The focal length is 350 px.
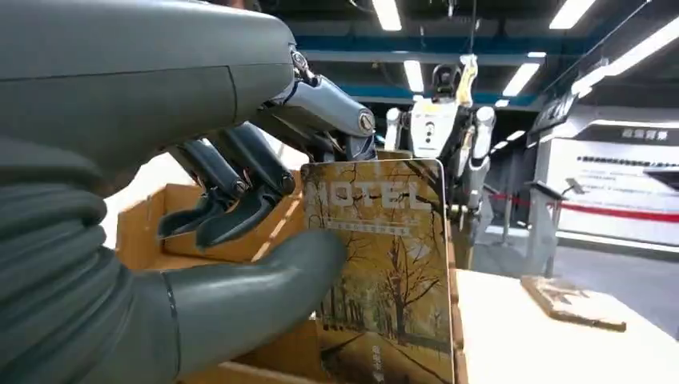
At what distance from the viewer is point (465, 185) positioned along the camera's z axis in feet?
7.815

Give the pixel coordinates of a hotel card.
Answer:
(384, 264)

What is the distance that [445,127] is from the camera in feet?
7.636

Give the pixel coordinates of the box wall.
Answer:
[152, 225]

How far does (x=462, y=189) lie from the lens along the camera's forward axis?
7.885 ft
